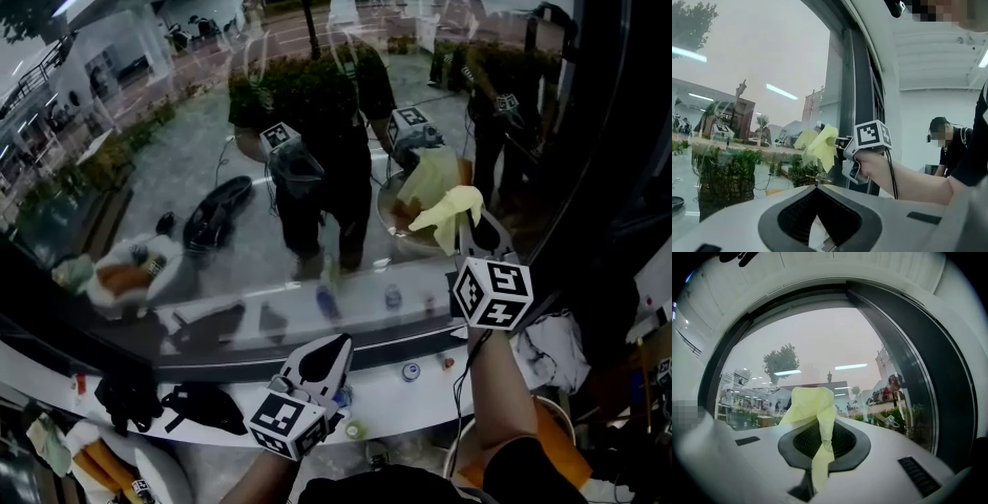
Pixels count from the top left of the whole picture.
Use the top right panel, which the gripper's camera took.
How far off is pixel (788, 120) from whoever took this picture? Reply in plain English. The camera is 17.8 inches from pixel (788, 120).
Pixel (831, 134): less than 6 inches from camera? no
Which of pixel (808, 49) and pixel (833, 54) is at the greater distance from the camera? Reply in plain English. Pixel (833, 54) is more distant.
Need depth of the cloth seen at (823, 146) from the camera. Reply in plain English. I'd estimate 13.7 inches.
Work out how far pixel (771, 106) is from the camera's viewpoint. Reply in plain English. Roughly 15.5 inches.
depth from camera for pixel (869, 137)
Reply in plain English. I'd estimate 9.7 inches.
